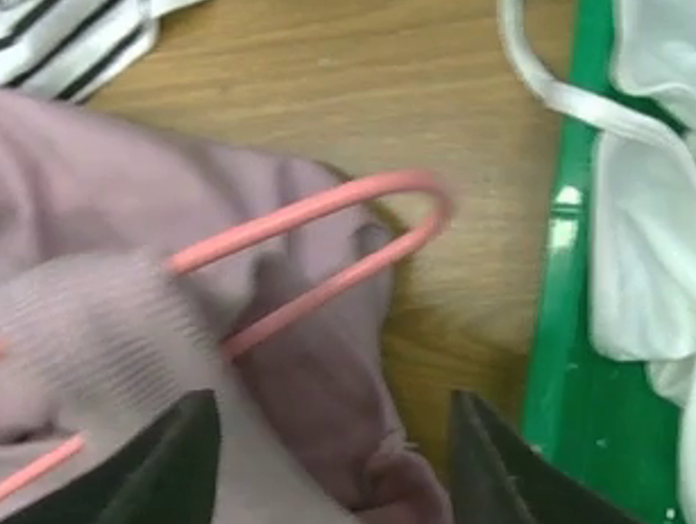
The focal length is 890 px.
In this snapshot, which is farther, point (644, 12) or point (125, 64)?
point (125, 64)

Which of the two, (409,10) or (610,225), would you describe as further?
(409,10)

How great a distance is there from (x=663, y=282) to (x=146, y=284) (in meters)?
0.187

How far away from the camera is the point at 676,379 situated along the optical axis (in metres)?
0.288

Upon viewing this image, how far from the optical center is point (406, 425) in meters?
0.348

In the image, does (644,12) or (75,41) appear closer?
(644,12)

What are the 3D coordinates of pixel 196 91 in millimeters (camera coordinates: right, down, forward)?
(-65, -73, 386)

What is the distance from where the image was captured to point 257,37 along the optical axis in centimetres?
37.7

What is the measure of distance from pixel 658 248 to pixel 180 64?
21.8 cm

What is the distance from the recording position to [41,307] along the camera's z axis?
153 mm

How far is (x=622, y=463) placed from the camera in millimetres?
316

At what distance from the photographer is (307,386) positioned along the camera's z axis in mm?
317

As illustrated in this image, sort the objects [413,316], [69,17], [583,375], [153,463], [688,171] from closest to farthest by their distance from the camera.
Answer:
1. [153,463]
2. [688,171]
3. [583,375]
4. [413,316]
5. [69,17]

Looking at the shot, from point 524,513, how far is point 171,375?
0.087m

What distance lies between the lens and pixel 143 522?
0.330ft

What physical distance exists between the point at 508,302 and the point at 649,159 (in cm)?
8.7

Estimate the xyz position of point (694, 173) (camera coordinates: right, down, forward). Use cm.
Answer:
(10.2, -2.6, 26.0)

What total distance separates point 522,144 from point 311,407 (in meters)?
0.126

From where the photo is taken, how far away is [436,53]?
0.350 meters

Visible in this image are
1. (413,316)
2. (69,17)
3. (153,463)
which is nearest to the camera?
(153,463)

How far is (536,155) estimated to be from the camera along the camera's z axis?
1.098ft

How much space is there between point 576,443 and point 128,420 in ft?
0.581

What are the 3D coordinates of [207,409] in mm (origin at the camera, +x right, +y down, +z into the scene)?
(-22, 23, 140)
